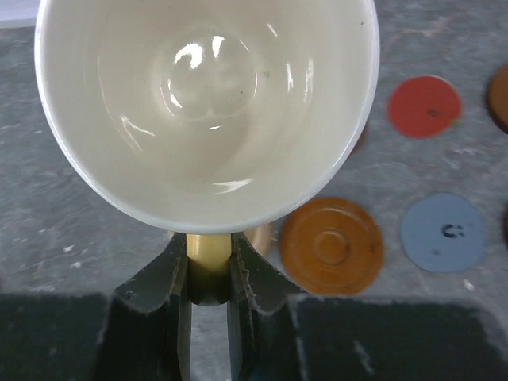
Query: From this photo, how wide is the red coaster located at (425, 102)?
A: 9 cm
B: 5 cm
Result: A
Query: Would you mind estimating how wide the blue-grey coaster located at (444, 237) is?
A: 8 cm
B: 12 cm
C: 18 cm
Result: A
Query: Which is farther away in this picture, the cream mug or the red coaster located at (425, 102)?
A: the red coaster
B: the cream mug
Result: A
